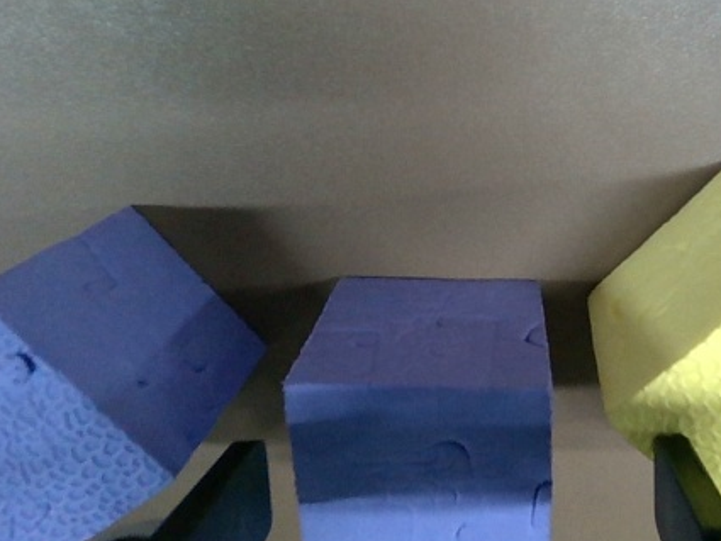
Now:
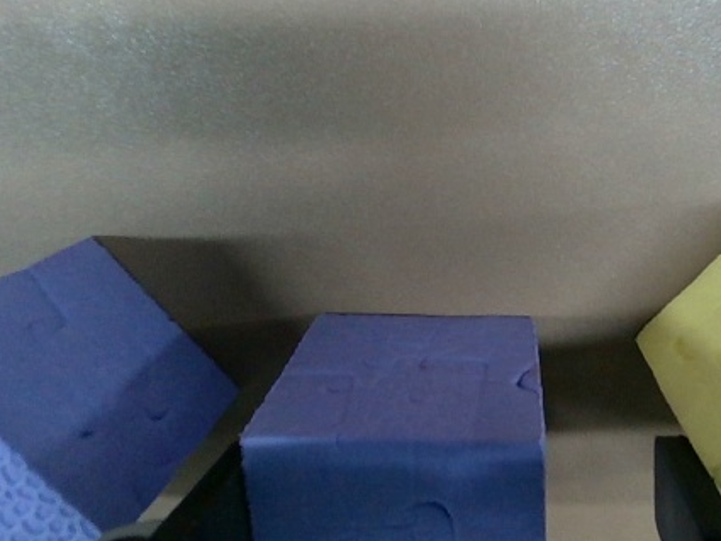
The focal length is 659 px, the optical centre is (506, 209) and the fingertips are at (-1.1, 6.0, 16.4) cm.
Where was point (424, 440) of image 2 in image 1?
[445, 388]
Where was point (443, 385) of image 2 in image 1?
[460, 340]
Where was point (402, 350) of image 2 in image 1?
[421, 309]
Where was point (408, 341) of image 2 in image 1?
[425, 302]
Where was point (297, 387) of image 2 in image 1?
[329, 341]
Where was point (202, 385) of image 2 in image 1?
[236, 342]
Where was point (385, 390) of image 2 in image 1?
[408, 345]
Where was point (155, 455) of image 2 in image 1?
[200, 402]
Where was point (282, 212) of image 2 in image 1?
[307, 184]
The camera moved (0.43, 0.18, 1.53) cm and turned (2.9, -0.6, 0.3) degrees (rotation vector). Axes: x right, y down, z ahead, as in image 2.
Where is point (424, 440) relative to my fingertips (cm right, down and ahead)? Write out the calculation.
In image 1: (445, 388)
Lens distortion: small
With the camera's turn undone = (445, 388) rotated by (-2.9, 0.6, -0.3) degrees = (452, 424)
Parallax in x = 452 - 424 = 28 px
Pixels from centre = 452 - 506 = -54 px
Depth = (focal length * move right - pixels from centre * move ahead) / parallax = (659 * 0.43 - (-54) * 1.53) / 28 = (283.37 - (-82.62)) / 28 = 365.99 / 28 = 13.1 cm
Right of the camera = (x - centre x) * depth / focal length = (424 - 506) * 13.1 / 659 = -1.6 cm
Down from the camera = (y - centre y) * depth / focal length = (440 - 209) * 13.1 / 659 = 4.6 cm
Offset = (right, down, depth) - fingertips = (-1.6, 4.6, 13.1) - (-1.1, 6.0, 16.4) = (-0.5, -1.4, -3.3) cm
Between the fingers? maybe
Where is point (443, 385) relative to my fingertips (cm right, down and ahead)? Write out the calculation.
In image 1: (460, 340)
Lens distortion: small
With the camera's turn undone = (460, 340) rotated by (-2.9, 0.6, -0.3) degrees = (467, 375)
Parallax in x = 467 - 443 = 24 px
Pixels from centre = 467 - 506 = -39 px
Depth = (focal length * move right - pixels from centre * move ahead) / parallax = (659 * 0.43 - (-39) * 1.53) / 24 = (283.37 - (-59.67)) / 24 = 343.04 / 24 = 14.3 cm
Right of the camera = (x - centre x) * depth / focal length = (443 - 506) * 14.3 / 659 = -1.4 cm
Down from the camera = (y - centre y) * depth / focal length = (385 - 209) * 14.3 / 659 = 3.8 cm
Offset = (right, down, depth) - fingertips = (-1.4, 3.8, 14.3) - (-1.1, 6.0, 16.4) = (-0.3, -2.2, -2.1) cm
Between the fingers? no
